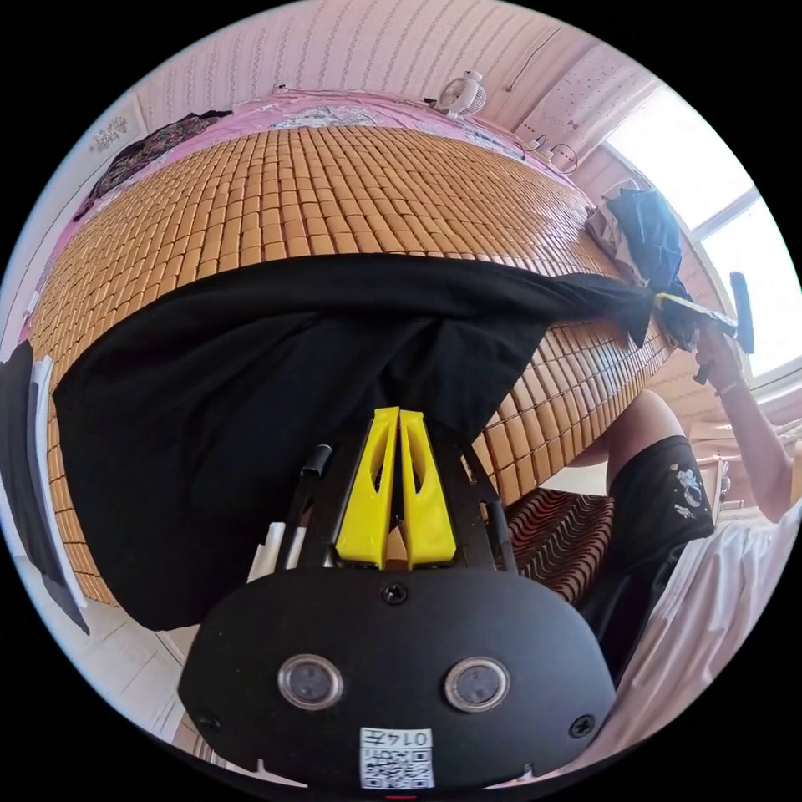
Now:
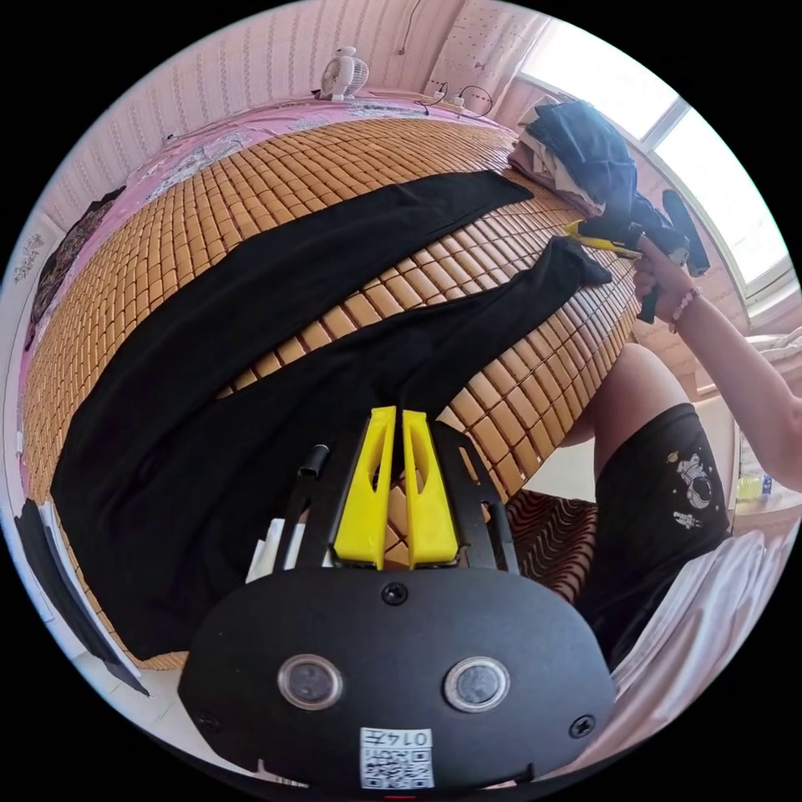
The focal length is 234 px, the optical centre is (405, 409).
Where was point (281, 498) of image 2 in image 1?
[439, 394]
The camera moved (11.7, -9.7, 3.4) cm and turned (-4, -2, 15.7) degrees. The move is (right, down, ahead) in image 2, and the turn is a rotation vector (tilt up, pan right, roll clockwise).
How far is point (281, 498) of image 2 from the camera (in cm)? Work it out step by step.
Match in image 1: (439, 394)
Lens distortion: too large to triangulate
Depth ≈ 14.9 cm
